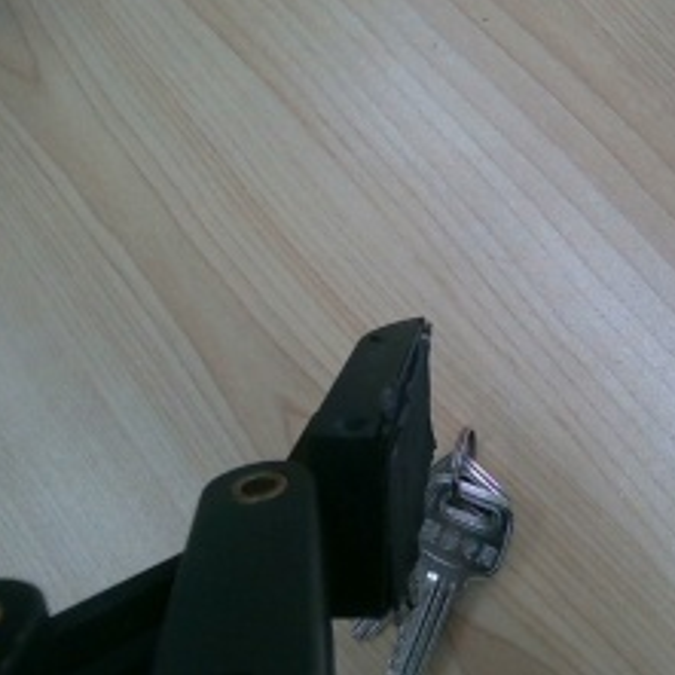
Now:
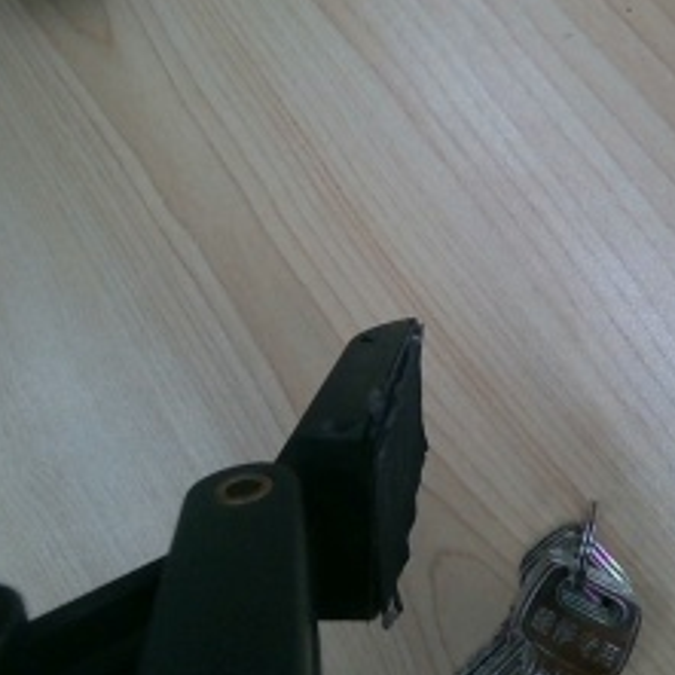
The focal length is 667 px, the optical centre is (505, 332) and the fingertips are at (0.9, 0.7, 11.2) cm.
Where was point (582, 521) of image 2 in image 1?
[457, 442]
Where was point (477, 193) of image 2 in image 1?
[364, 183]
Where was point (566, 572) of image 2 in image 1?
[447, 488]
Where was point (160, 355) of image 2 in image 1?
[94, 342]
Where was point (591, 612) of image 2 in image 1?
[471, 521]
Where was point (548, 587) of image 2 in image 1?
[433, 504]
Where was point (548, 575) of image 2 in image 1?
[434, 495]
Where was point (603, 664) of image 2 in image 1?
[483, 563]
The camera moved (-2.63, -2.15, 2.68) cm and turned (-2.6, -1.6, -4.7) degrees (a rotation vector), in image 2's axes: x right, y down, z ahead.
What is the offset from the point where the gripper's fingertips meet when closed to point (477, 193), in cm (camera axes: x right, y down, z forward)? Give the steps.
Same point in image 1: (364, 183)
Lens distortion: small
With the camera's turn undone = (364, 183) rotated by (2.6, 1.6, 4.7) degrees = (396, 141)
Parallax in x = 396 - 477 = -81 px
Pixels from centre = 396 - 505 = -109 px
Depth = (focal length · move right - pixels from centre · move ahead) / parallax = (667 · (-2.63) - (-109) · 2.68) / (-81) = (-1754.21 - (-292.12)) / (-81) = -1462.09 / (-81) = 18.1 cm
Right of the camera = (x - centre x) · depth / focal length = (477 - 505) · 18.1 / 667 = -0.8 cm
Down from the camera = (y - centre y) · depth / focal length = (193 - 332) · 18.1 / 667 = -3.8 cm
From the fingertips = (right, down, depth) - fingertips = (-0.8, -3.8, 18.1) - (0.9, 0.7, 11.2) = (-1.7, -4.5, 6.9) cm
Between the fingers? no
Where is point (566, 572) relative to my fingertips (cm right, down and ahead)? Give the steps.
Same point in image 1: (447, 488)
Lens distortion: small
With the camera's turn undone = (447, 488) rotated by (2.6, 1.6, 4.7) degrees = (455, 452)
Parallax in y = 452 - 572 = -120 px
Pixels from centre = 452 - 332 = 120 px
Depth = (focal length · move down - pixels from centre · move ahead) / parallax = (667 · (-2.15) - 120 · 2.68) / (-120) = (-1434.05 - 321.6) / (-120) = -1755.65 / (-120) = 14.6 cm
Right of the camera = (x - centre x) · depth / focal length = (566 - 505) · 14.6 / 667 = 1.3 cm
Down from the camera = (y - centre y) · depth / focal length = (572 - 332) · 14.6 / 667 = 5.3 cm
From the fingertips = (right, down, depth) - fingertips = (1.3, 5.3, 14.6) - (0.9, 0.7, 11.2) = (0.4, 4.6, 3.4) cm
Between the fingers? no
